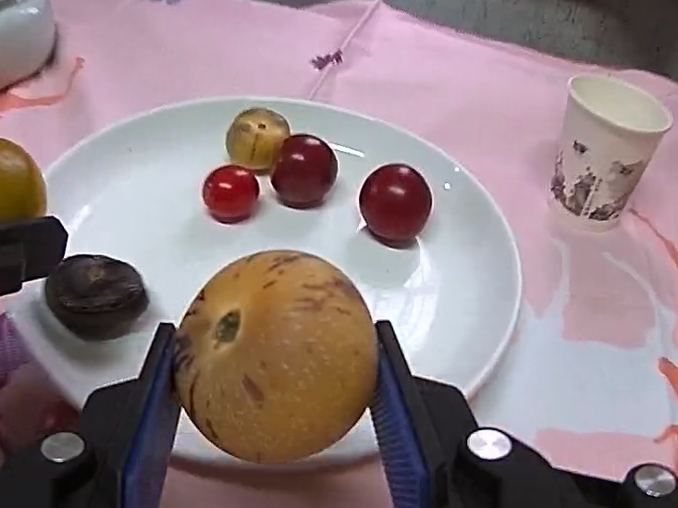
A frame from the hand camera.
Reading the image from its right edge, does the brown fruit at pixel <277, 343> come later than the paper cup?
yes

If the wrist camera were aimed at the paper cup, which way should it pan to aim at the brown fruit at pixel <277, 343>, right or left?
left

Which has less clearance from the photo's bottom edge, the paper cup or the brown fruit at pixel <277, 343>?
the brown fruit

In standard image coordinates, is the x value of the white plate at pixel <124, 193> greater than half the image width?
no

